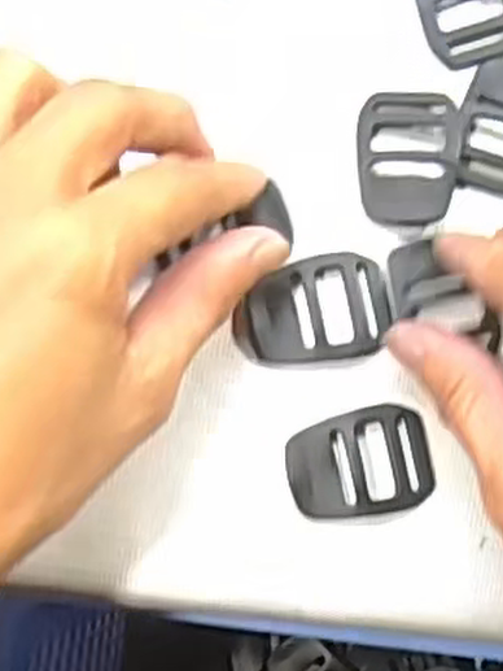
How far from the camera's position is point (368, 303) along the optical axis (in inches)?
10.32

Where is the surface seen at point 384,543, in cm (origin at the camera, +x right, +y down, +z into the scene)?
(3.6, 5.6, 25.2)

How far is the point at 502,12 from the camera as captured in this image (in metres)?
0.28

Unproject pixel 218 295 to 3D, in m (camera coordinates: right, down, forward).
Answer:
(-0.008, -0.009, 0.232)

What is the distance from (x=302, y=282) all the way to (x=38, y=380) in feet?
0.30

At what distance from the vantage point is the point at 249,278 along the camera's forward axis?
23.7 centimetres

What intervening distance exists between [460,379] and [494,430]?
0.63 inches

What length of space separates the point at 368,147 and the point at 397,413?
7.5 cm

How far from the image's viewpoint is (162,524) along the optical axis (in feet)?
0.84

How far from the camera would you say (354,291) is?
0.26 metres

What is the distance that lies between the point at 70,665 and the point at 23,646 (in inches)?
1.86

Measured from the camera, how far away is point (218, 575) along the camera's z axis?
9.93 inches

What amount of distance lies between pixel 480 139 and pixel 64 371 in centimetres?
14.3

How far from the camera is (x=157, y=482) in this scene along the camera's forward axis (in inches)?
10.11

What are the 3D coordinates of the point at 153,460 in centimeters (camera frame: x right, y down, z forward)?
(-2.6, 3.4, 25.8)

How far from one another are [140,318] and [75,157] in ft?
0.12

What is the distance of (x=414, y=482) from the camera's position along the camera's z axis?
253mm

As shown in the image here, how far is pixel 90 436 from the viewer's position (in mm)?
205
